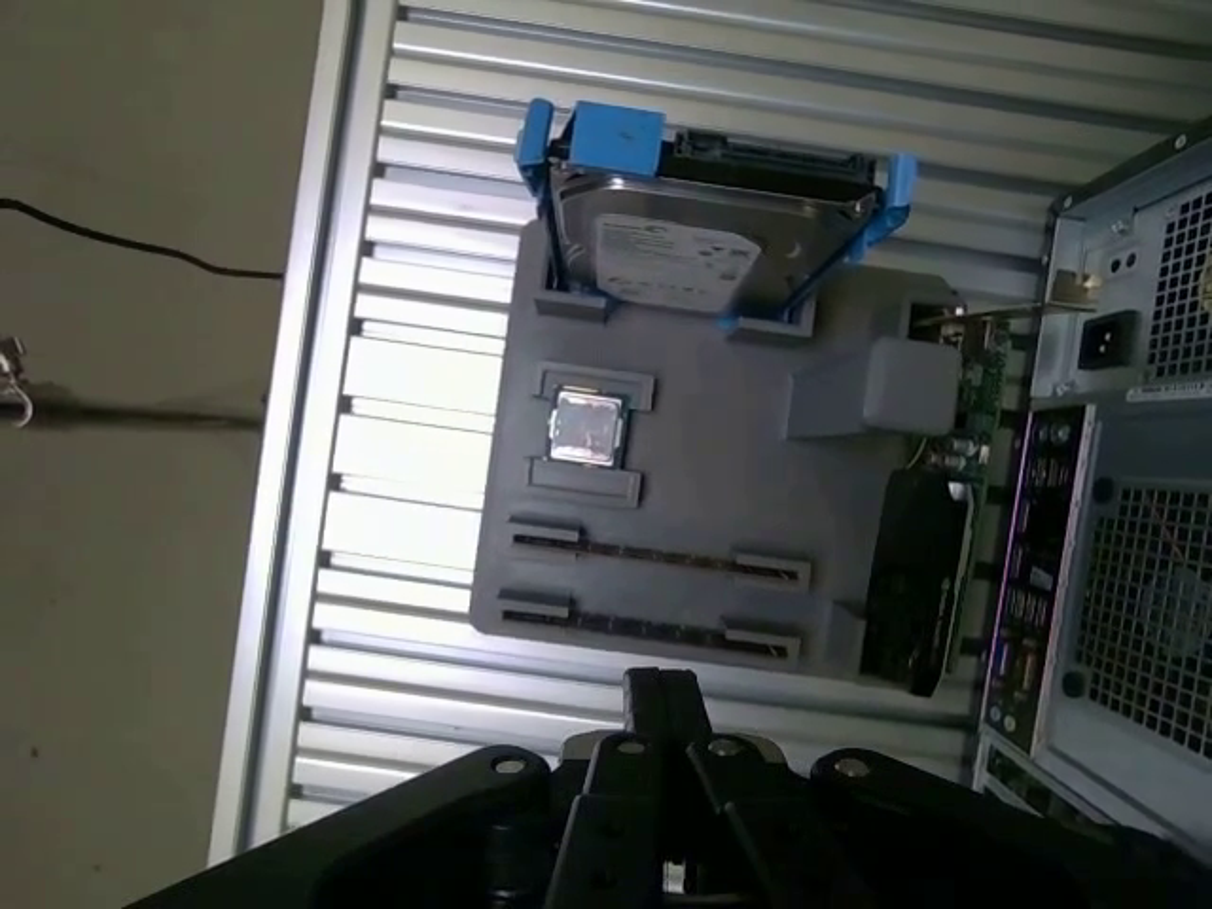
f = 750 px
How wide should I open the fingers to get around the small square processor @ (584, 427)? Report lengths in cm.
About 3.5 cm.
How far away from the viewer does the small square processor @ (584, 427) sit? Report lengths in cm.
Its depth is about 35.7 cm.
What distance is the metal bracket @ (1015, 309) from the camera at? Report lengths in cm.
Close to 26.8 cm.
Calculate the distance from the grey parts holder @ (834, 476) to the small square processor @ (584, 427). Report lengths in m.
0.126 m or so.
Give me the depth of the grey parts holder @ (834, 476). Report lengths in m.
0.369 m, roughly.
